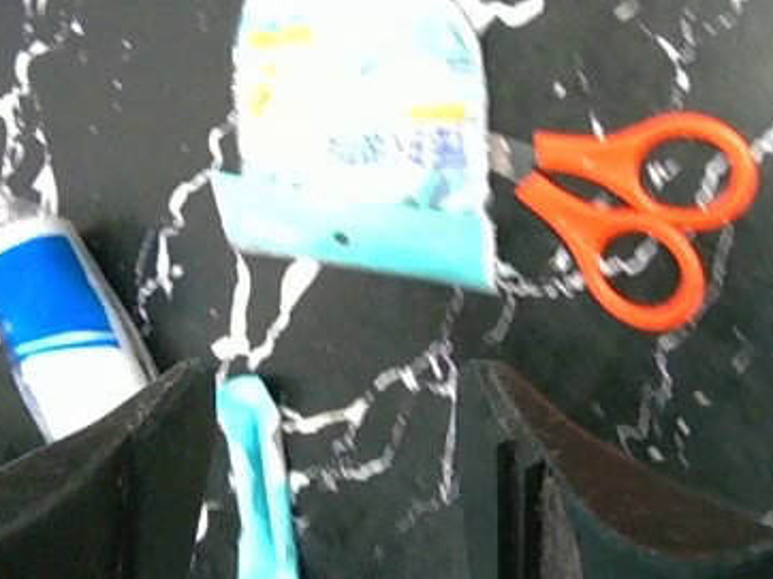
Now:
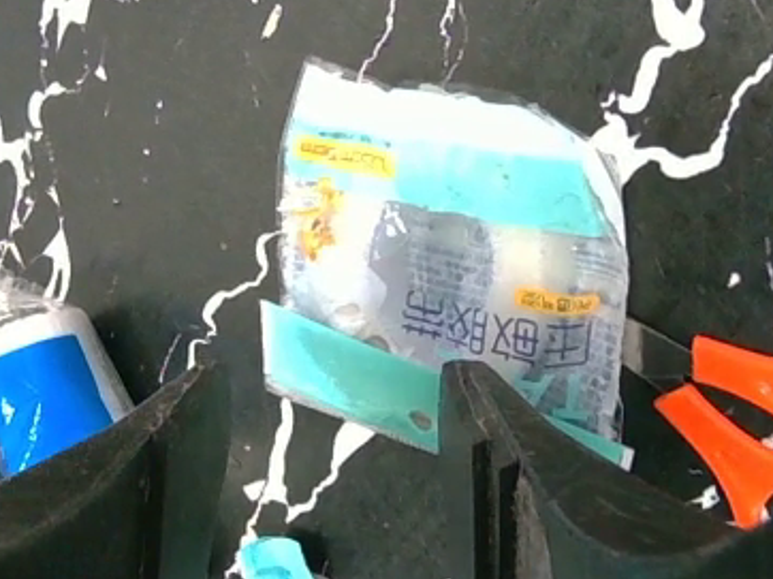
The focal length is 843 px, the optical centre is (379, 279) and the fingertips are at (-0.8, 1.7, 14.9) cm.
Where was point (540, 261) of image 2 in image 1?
[424, 86]
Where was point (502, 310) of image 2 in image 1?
[398, 128]
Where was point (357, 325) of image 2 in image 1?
[296, 173]
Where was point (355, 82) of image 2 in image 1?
out of view
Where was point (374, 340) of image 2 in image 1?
[309, 182]
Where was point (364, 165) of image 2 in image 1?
[288, 44]
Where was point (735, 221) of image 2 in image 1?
[554, 47]
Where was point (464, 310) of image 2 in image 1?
[371, 137]
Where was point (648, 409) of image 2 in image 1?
[509, 196]
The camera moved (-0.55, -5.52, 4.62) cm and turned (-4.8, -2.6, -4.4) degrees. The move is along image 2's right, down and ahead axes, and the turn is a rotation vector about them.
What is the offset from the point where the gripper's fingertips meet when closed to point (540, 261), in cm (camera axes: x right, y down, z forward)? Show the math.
Match in image 1: (424, 86)
Lens distortion: small
Without the rotation = (424, 86) rotated by (4.8, 2.6, 4.4) degrees = (482, 15)
Shift in y = 15 - 261 = -246 px
Pixels from centre = 15 - 279 = -264 px
Depth = (focal length · move down - pixels from centre · move ahead) / shift = (843 · (-5.52) - (-264) · 4.62) / (-246) = (-4653.36 - (-1219.68)) / (-246) = -3433.68 / (-246) = 14.0 cm
Right of the camera = (x - centre x) · depth / focal length = (540 - 379) · 14.0 / 843 = 2.7 cm
Down from the camera = (y - centre y) · depth / focal length = (261 - 279) · 14.0 / 843 = -0.3 cm
Offset = (right, down, depth) - fingertips = (2.7, -0.3, 14.0) - (-0.8, 1.7, 14.9) = (3.5, -2.0, -0.9) cm
If I closed now, would that point be between the fingertips? no
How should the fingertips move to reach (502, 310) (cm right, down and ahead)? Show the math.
Match in image 1: (398, 128)
Lens distortion: small
Without the rotation = (398, 128) rotated by (4.8, 2.6, 4.4) degrees = (452, 57)
Shift in y = 57 - 310 = -253 px
Pixels from centre = 57 - 279 = -222 px
Depth = (focal length · move down - pixels from centre · move ahead) / shift = (843 · (-5.52) - (-222) · 4.62) / (-253) = (-4653.36 - (-1025.64)) / (-253) = -3627.72 / (-253) = 14.3 cm
Right of the camera = (x - centre x) · depth / focal length = (502 - 379) · 14.3 / 843 = 2.1 cm
Down from the camera = (y - centre y) · depth / focal length = (310 - 279) · 14.3 / 843 = 0.5 cm
Offset = (right, down, depth) - fingertips = (2.1, 0.5, 14.3) - (-0.8, 1.7, 14.9) = (2.9, -1.2, -0.6) cm
If I closed now, would that point be between the fingertips? maybe
